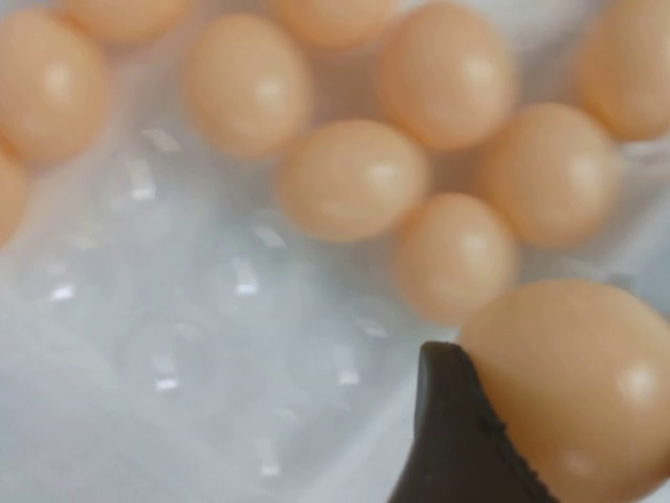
From the image, the width of the egg at [354, 177] is estimated at 2 in.
The egg at [354, 177] sits 8 in from the camera.
